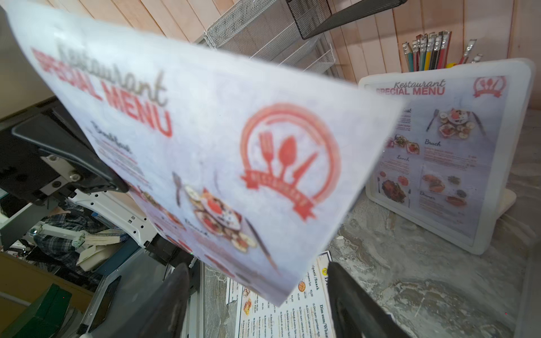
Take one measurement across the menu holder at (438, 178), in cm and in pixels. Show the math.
Real size: about 22.5 cm
Edges: (446, 69), (457, 245)
Apparent size = sqrt((457 - 446)^2 + (245 - 69)^2) = 176 px
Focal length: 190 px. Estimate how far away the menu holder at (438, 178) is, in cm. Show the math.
Distance = focal length * real size / apparent size = 190 * 22.5 / 176 = 24.3 cm
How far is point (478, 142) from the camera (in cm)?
20.7
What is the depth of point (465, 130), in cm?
21.1
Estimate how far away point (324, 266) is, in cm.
34.8
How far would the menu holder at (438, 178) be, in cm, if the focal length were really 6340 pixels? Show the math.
Distance = focal length * real size / apparent size = 6340 * 22.5 / 176 = 810.5 cm
